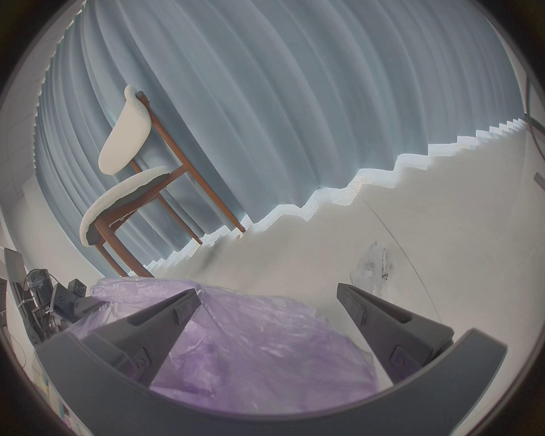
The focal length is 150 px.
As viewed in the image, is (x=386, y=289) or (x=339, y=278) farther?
(x=339, y=278)

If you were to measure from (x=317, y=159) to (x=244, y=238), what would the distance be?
17.52 inches

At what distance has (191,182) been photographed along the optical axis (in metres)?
0.669

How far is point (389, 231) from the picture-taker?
31.0 cm

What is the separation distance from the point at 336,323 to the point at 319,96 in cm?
58.0

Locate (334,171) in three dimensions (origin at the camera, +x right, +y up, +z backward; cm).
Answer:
(22.3, 16.6, -48.4)

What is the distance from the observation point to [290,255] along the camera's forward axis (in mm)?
434

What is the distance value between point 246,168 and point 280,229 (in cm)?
27.6

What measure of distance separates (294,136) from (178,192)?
612 millimetres

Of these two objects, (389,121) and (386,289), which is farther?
(389,121)

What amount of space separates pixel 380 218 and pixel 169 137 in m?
0.765

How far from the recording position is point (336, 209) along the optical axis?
18.95 inches

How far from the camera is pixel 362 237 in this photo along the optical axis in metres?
0.344

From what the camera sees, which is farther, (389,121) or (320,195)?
(320,195)

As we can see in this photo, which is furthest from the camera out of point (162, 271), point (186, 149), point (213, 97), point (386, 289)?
point (162, 271)

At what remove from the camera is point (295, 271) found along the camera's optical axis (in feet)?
1.239

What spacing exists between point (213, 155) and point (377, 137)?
58.4 centimetres

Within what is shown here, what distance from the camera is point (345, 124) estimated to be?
44.3cm

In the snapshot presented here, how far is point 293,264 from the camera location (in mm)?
400

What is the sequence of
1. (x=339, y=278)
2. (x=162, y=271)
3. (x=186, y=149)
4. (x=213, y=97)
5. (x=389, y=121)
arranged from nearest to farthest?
(x=339, y=278) → (x=389, y=121) → (x=213, y=97) → (x=186, y=149) → (x=162, y=271)

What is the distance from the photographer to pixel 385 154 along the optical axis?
413 millimetres

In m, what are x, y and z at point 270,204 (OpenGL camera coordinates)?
(-0.006, 0.060, -0.654)

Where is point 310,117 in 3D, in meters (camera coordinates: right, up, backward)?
(0.123, 0.315, -0.397)
